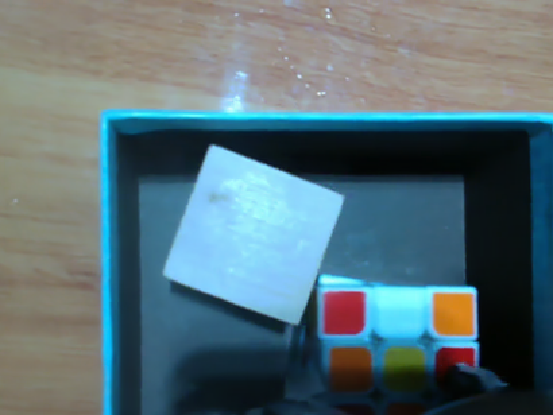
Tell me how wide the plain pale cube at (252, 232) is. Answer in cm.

roughly 4.9 cm

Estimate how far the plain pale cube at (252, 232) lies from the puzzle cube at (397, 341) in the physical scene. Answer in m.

About 0.059 m apart.

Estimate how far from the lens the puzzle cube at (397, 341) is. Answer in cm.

Looks like 19.2 cm.

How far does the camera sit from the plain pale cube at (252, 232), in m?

It's about 0.204 m away.

